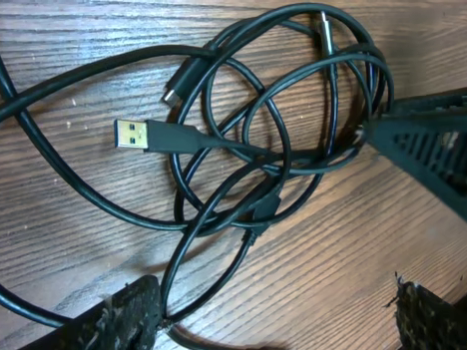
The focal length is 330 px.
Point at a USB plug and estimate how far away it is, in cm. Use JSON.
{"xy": [139, 135], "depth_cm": 14.3}
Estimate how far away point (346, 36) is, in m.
0.224
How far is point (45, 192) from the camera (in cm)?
15.0
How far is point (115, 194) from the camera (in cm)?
16.6
